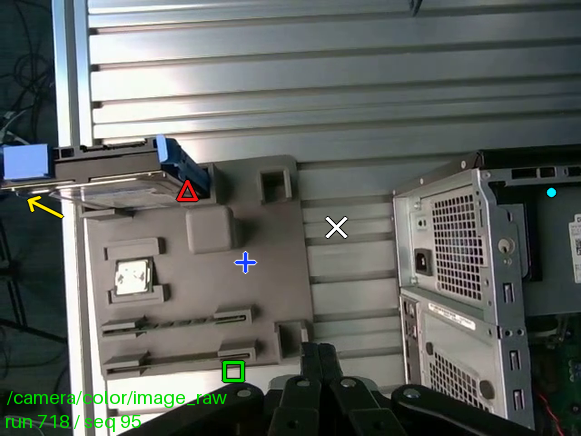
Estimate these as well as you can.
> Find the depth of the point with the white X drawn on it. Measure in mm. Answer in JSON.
{"value_mm": 374}
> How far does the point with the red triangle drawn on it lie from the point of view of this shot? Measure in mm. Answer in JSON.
{"value_mm": 284}
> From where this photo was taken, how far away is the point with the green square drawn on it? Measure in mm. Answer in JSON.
{"value_mm": 365}
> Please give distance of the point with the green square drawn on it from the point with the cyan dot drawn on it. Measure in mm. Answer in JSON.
{"value_mm": 313}
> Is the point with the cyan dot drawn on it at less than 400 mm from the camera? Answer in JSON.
{"value": true}
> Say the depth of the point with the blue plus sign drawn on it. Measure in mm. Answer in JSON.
{"value_mm": 364}
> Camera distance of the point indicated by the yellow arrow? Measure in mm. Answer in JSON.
{"value_mm": 1172}
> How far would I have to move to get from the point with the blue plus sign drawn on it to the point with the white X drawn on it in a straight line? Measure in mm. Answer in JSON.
{"value_mm": 101}
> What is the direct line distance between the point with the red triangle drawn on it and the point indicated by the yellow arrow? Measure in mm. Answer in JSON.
{"value_mm": 1182}
